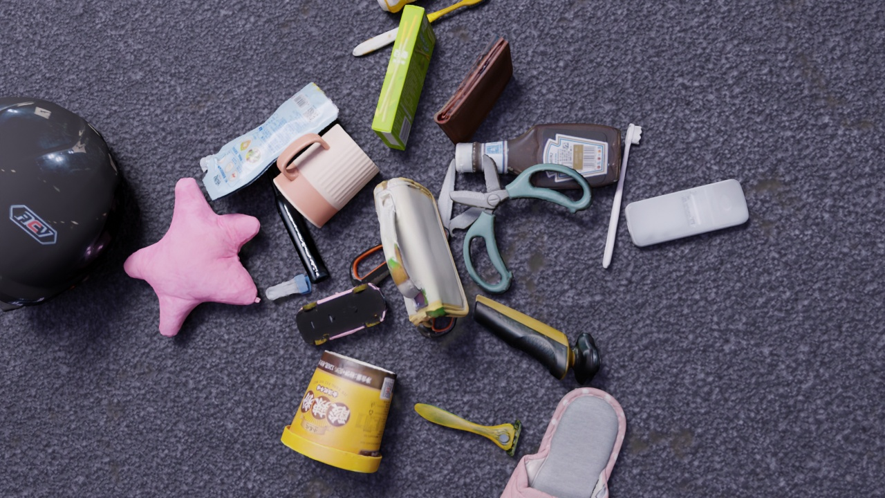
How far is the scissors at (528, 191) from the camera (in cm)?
75.9
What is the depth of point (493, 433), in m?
0.76
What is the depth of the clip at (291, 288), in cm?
81.9
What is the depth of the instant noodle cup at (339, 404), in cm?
75.0
